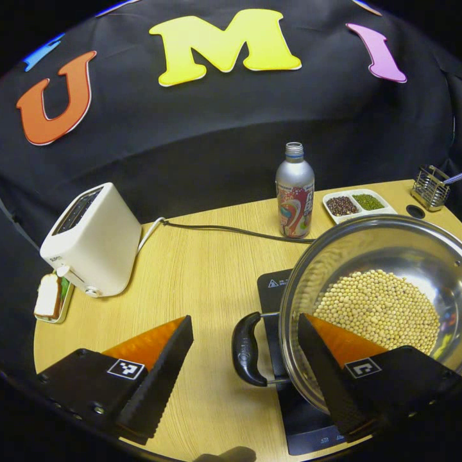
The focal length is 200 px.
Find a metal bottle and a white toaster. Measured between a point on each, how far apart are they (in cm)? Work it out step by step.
Metal bottle: pixel (294, 191), depth ≈ 26.2 cm
White toaster: pixel (92, 240), depth ≈ 24.1 cm
Offset in the image plane ≈ 30.1 cm
Depth offset = 26.2 - 24.1 = 2.1 cm
Straight-line distance = √(offset in the image plane² + depth offset²) = √(30.1² + 2.1²) = 30.2 cm
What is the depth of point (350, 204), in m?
0.367
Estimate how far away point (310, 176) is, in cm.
25.7
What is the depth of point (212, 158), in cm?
43.3
